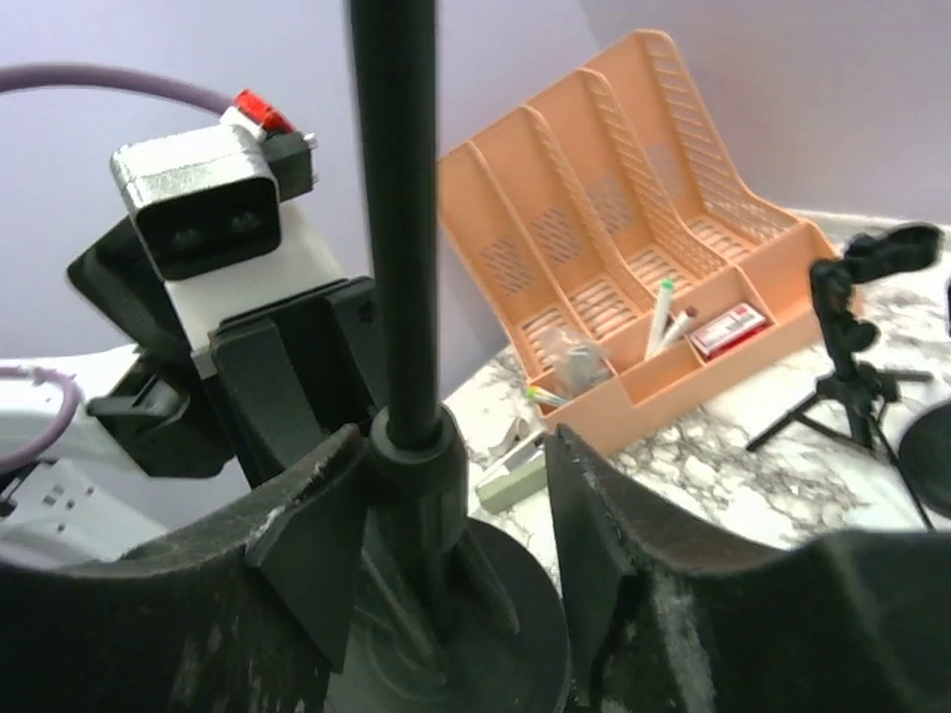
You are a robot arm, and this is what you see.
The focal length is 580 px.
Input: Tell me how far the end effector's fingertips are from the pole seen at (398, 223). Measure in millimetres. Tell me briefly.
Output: From the end effector fingertips to the pole seen at (398, 223) it is 76 mm.
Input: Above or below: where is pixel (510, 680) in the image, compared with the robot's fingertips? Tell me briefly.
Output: In the image, pixel (510, 680) is below the robot's fingertips.
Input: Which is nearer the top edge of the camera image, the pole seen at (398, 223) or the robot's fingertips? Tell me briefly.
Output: The pole seen at (398, 223) is nearer the top of the camera image than the robot's fingertips.
